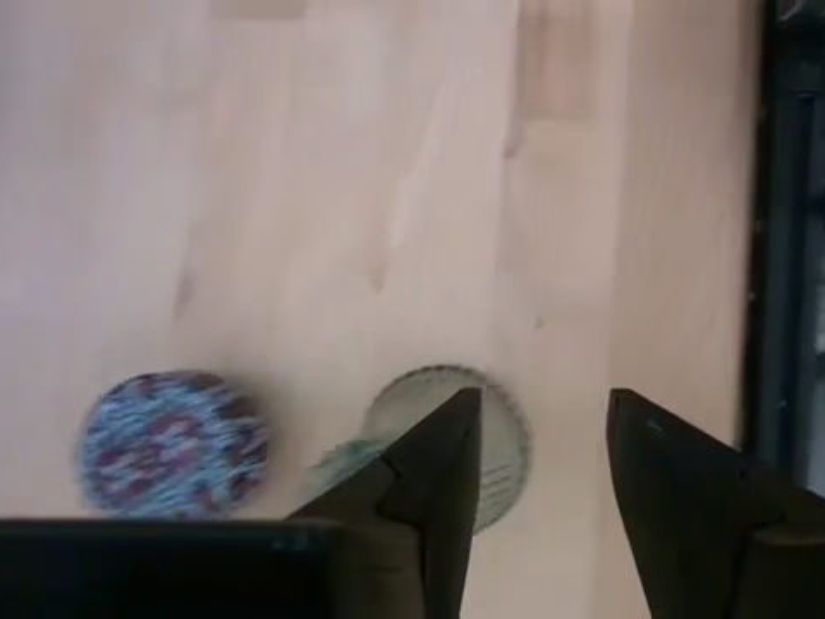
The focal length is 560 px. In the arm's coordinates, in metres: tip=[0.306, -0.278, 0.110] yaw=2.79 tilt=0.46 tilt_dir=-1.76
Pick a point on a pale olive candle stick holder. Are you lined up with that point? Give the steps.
Pale olive candle stick holder: pixel (504, 451)
Going straight down, the gripper lands at: (542, 394)
Error right in the picture ≈ -0.015 m
Error up in the picture ≈ -0.023 m
Picture right, in the arm's axes = (cos(yaw), sin(yaw)) = (cos(2.79), sin(2.79)) = (-0.939, 0.344)
Picture up, in the arm's axes = (-sin(yaw), cos(yaw)) = (-0.344, -0.939)
Move = error right × picture right + error up × picture up = -0.015 × (-0.939, 0.344) + (-0.023) × (-0.344, -0.939) = (0.022, 0.016) m
Target = tip + move = (0.306, -0.278) + (0.022, 0.016) = (0.328, -0.262) m
Length of the move = √(0.022² + 0.016²) = 0.027 m
Lined up (within 0.02 m)? 0.027 ≥ 0.02, so no
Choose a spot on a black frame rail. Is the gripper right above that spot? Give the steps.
Black frame rail: pixel (782, 258)
Going straight down, the gripper lands at: (542, 394)
Error right in the picture ≈ 0.091 m
Error up in the picture ≈ 0.050 m
Picture right, in the arm's axes = (cos(yaw), sin(yaw)) = (cos(2.79), sin(2.79)) = (-0.939, 0.344)
Picture up, in the arm's axes = (-sin(yaw), cos(yaw)) = (-0.344, -0.939)
Move = error right × picture right + error up × picture up = 0.091 × (-0.939, 0.344) + 0.050 × (-0.344, -0.939) = (-0.103, -0.016) m
Target = tip + move = (0.306, -0.278) + (-0.103, -0.016) = (0.203, -0.294) m
Length of the move = √((-0.103)² + (-0.016)²) = 0.104 m
Lined up (within 0.02 m)? 0.104 ≥ 0.02, so no
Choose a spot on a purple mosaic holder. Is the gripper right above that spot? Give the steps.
Purple mosaic holder: pixel (171, 446)
Going straight down, the gripper lands at: (542, 394)
Error right in the picture ≈ -0.130 m
Error up in the picture ≈ -0.017 m
Picture right, in the arm's axes = (cos(yaw), sin(yaw)) = (cos(2.79), sin(2.79)) = (-0.939, 0.344)
Picture up, in the arm's axes = (-sin(yaw), cos(yaw)) = (-0.344, -0.939)
Move = error right × picture right + error up × picture up = -0.130 × (-0.939, 0.344) + (-0.017) × (-0.344, -0.939) = (0.128, -0.029) m
Target = tip + move = (0.306, -0.278) + (0.128, -0.029) = (0.434, -0.307) m
Length of the move = √(0.128² + (-0.029)²) = 0.131 m
Lined up (within 0.02 m)? 0.131 ≥ 0.02, so no
